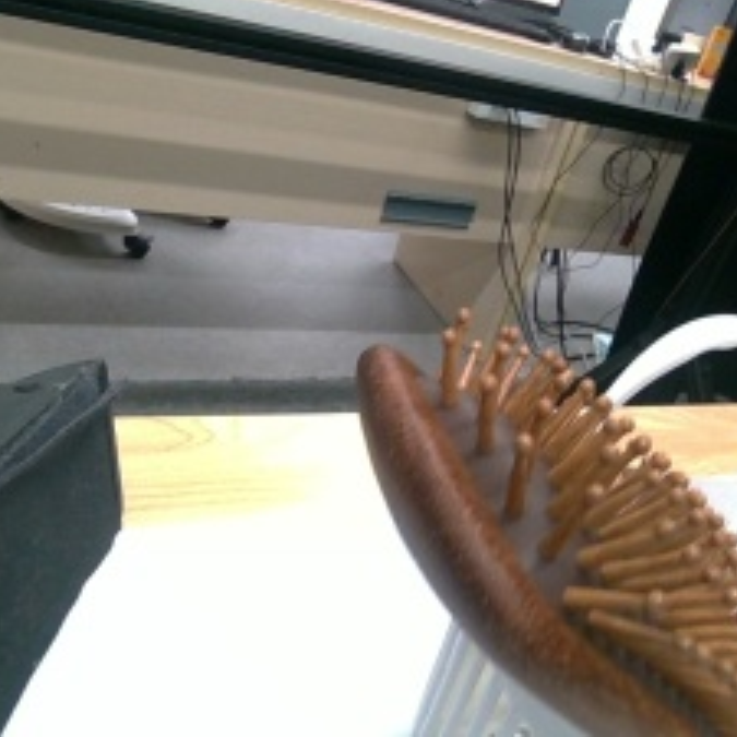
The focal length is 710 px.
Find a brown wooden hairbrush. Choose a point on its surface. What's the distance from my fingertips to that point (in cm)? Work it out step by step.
Where the fingertips would meet: at (432, 391), depth ≈ 11.4 cm
Brown wooden hairbrush: at (581, 555), depth ≈ 9.9 cm
Forward = object depth - fingertip depth = 9.9 - 11.4 = -1.5 cm
Right of the fingertips ≈ 2.0 cm
Down from the fingertips ≈ 2.2 cm
Distance = √(forward² + right² + down²) = √((-1.5)² + 2.0² + 2.2²) = 3.3 cm
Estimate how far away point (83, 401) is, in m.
0.080
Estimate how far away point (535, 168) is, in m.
1.490
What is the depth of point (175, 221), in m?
2.018
